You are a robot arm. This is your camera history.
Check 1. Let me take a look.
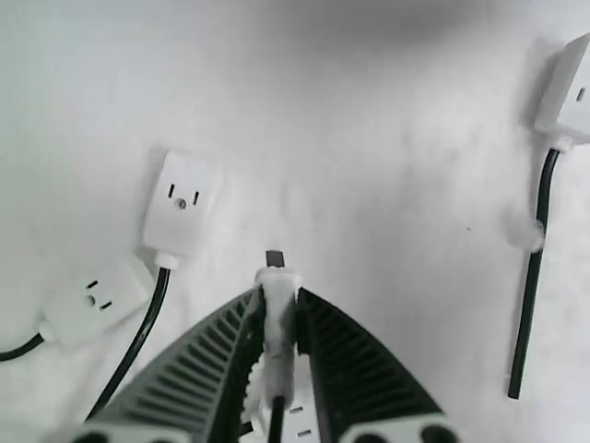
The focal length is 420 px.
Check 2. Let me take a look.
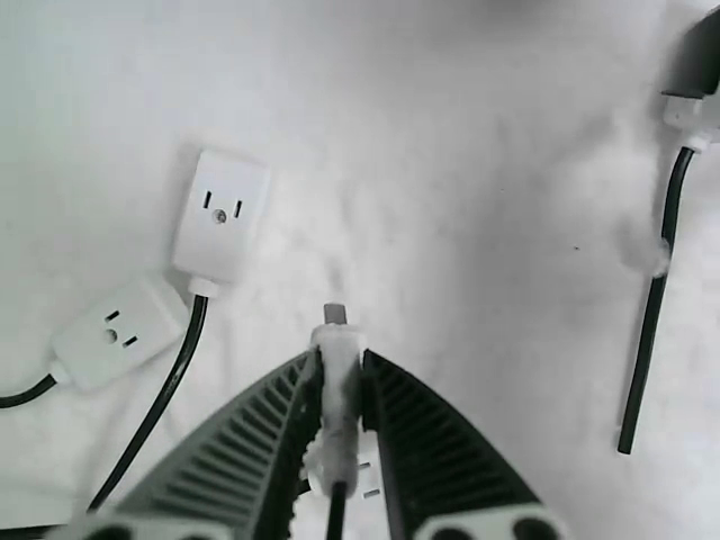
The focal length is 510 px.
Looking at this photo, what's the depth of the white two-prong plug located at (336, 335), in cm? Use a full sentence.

The camera depth at the white two-prong plug located at (336, 335) is 13.2 centimeters.

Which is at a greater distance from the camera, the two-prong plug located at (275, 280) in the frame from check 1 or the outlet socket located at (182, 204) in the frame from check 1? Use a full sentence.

Of the two-prong plug located at (275, 280) in the frame from check 1 and the outlet socket located at (182, 204) in the frame from check 1, the more remote from the camera is the outlet socket.

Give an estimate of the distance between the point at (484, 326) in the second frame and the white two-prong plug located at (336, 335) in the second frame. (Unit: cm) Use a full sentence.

As the crow flies, the point at (484, 326) in the second frame to the white two-prong plug located at (336, 335) in the second frame is 9.9 centimeters.

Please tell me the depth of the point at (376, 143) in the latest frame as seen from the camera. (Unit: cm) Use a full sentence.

Looking through the camera, the point at (376, 143) in the latest frame is about 20.1 centimeters away.

